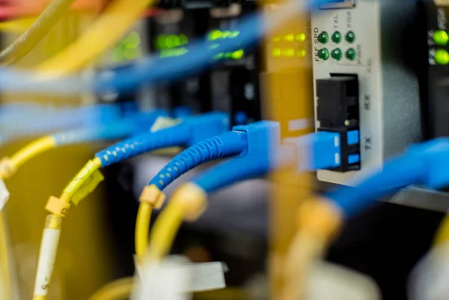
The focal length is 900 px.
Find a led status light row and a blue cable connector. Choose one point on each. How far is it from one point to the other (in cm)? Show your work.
Led status light row: pixel (336, 37), depth ≈ 27.7 cm
Blue cable connector: pixel (274, 160), depth ≈ 26.7 cm
Gap across the image ≈ 4.2 cm
Depth gap = 27.7 - 26.7 = 1.0 cm
Distance = √(gap across the image² + depth gap²) = √(4.2² + 1.0²) = 4.3 cm
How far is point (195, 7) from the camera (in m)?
0.36
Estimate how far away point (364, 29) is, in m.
0.27
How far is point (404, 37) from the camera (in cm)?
27.1
